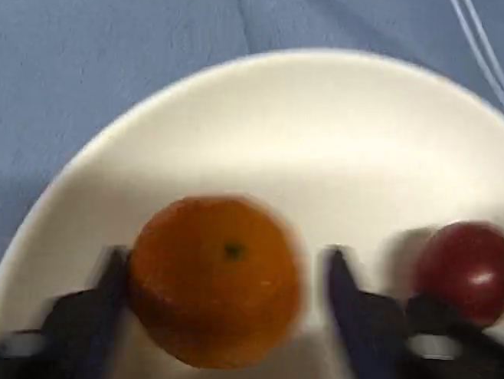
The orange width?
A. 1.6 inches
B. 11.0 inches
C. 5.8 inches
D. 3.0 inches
A

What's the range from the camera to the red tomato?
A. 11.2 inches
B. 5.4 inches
B

